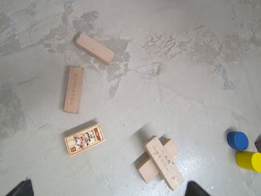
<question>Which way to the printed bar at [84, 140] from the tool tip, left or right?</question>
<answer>left</answer>
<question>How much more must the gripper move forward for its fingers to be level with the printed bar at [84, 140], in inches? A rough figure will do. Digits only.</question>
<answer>5</answer>
